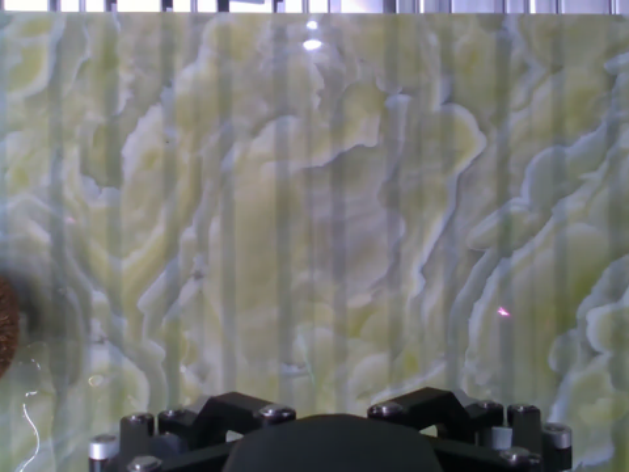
The spot at pixel (x=229, y=262) appears at a camera distance of forty-three centimetres.
The depth of the spot at pixel (x=544, y=291) is forty-two centimetres.
In the real scene, the spot at pixel (x=277, y=68) and the spot at pixel (x=429, y=72) are separated by eleven centimetres, point to point.
The straight-line distance between the spot at pixel (x=332, y=336) and the spot at pixel (x=245, y=37) is twenty-two centimetres.
The spot at pixel (x=229, y=262) and the spot at pixel (x=497, y=194) sit about twenty centimetres from each other.
The camera is separated from the spot at pixel (x=332, y=336) by forty-three centimetres.
The spot at pixel (x=277, y=68) is at a depth of forty-three centimetres.
The z-distance from the camera to the spot at pixel (x=429, y=72) is forty-two centimetres.
